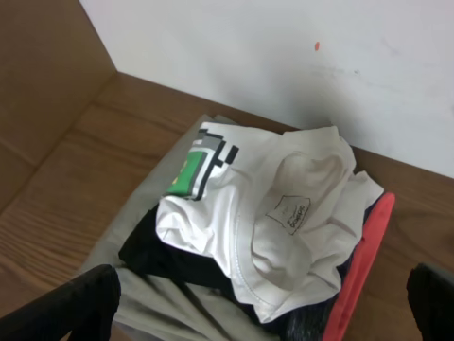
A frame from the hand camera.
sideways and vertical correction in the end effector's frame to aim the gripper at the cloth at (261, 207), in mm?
4 mm left and 114 mm down.
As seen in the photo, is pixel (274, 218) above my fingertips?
Yes.
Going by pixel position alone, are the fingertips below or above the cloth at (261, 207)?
Below.
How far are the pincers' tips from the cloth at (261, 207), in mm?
Around 244 mm.
